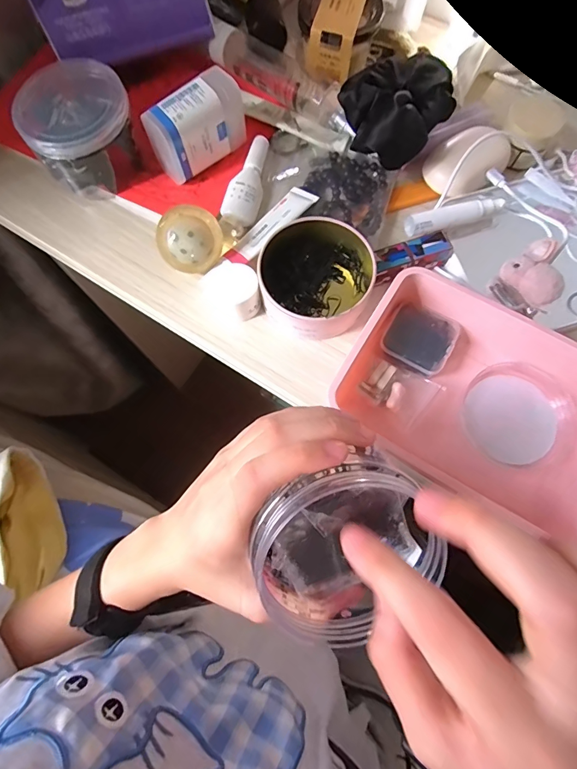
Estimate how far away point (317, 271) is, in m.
0.324
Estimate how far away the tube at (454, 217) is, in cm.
34.8
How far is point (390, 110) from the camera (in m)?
0.325
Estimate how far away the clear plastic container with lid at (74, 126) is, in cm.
36.3
